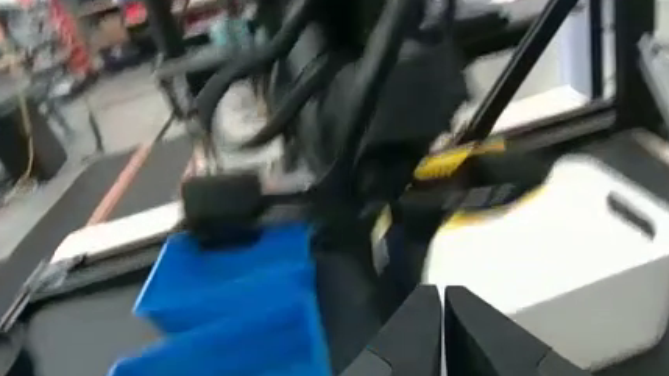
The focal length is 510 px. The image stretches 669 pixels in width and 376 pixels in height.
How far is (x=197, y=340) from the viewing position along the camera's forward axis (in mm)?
377

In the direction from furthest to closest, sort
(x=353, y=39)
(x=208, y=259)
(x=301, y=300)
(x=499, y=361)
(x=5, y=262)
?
1. (x=5, y=262)
2. (x=208, y=259)
3. (x=301, y=300)
4. (x=353, y=39)
5. (x=499, y=361)

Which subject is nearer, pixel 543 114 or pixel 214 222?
pixel 214 222

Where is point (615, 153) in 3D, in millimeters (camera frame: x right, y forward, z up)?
(316, 536, 39)

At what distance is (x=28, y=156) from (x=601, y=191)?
13.710ft

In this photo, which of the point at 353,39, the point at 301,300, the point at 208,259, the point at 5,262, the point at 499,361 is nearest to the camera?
the point at 499,361

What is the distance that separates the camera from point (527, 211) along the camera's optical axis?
407 mm

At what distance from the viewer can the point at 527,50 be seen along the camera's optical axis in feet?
1.60

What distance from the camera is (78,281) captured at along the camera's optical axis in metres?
0.60

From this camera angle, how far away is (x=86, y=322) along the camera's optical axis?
0.55 metres

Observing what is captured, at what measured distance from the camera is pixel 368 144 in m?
0.22

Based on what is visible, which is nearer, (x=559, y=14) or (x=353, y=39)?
(x=353, y=39)

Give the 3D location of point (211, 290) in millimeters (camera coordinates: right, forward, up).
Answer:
(-100, 425, -85)

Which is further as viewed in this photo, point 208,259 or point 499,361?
point 208,259

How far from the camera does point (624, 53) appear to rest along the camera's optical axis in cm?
48.5

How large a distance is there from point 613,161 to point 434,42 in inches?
16.14

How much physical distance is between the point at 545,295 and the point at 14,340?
0.36m

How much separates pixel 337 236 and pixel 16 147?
418.7cm

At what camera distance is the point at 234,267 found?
0.52 m

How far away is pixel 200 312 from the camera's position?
43.1cm

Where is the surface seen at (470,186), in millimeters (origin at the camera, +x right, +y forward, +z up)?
(72, 262, 1)

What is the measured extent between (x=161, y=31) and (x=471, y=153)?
787 millimetres

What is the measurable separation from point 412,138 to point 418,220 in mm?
53
